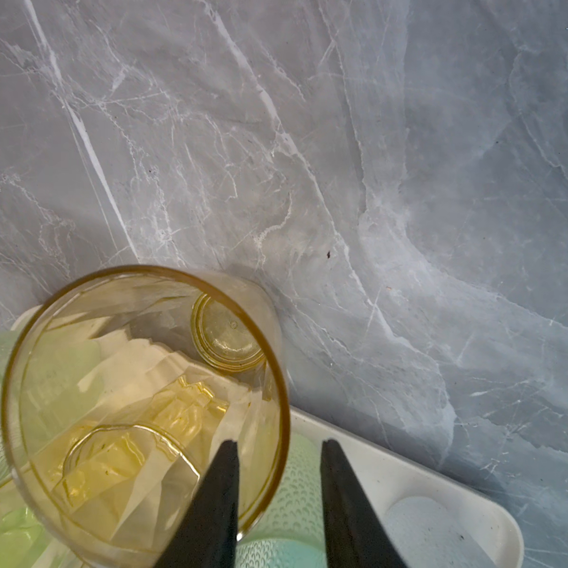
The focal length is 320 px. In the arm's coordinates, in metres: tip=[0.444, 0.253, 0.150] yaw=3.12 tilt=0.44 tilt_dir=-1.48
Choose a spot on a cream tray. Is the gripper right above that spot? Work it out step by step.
Cream tray: pixel (456, 486)
Spot straight below the gripper: (281, 457)
Error right in the image ≈ 0.113 m
Error up in the image ≈ -0.092 m
Image right, in the arm's axes = (cos(yaw), sin(yaw)) = (cos(3.12), sin(3.12)) = (-1.000, 0.022)
Image up, in the arm's axes = (-sin(yaw), cos(yaw)) = (-0.022, -1.000)
Move = error right · image right + error up · image up = 0.113 · (-1.000, 0.022) + (-0.092) · (-0.022, -1.000) = (-0.111, 0.094) m
Target = tip + move = (0.444, 0.253) + (-0.111, 0.094) = (0.333, 0.347) m
Length of the move = √((-0.111)² + 0.094²) = 0.145 m
Lined up (within 0.02 m)? 0.145 ≥ 0.02, so no
